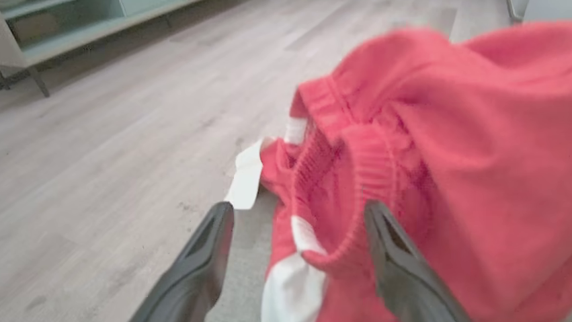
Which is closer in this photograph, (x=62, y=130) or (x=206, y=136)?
(x=206, y=136)

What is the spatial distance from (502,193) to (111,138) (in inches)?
47.91

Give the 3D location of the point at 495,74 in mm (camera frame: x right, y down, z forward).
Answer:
(67, -28, 104)

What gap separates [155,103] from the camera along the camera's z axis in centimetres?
130.0

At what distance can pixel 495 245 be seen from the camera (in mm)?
90

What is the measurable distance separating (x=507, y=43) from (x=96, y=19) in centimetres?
204.2

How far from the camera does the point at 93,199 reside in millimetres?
878

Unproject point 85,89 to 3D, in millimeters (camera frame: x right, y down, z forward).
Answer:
(-889, -318, 1504)

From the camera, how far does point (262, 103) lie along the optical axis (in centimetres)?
121.4

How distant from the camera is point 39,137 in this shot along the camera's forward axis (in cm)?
118.6

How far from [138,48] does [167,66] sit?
43.8 centimetres

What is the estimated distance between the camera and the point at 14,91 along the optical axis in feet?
5.163

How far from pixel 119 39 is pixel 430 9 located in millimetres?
1885

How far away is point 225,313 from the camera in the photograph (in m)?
0.175

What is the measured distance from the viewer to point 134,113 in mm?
1252

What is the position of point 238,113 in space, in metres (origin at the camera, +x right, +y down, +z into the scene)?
(-0.166, -0.165, 1.174)

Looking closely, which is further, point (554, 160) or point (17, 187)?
point (17, 187)

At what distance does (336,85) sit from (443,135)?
0.060m

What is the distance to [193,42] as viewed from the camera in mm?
1897

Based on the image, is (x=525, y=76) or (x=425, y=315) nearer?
(x=425, y=315)

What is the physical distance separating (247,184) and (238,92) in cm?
112.7

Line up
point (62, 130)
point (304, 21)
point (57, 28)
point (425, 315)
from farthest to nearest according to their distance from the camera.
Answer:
point (304, 21) > point (57, 28) > point (62, 130) > point (425, 315)

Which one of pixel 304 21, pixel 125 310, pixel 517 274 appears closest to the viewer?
pixel 517 274
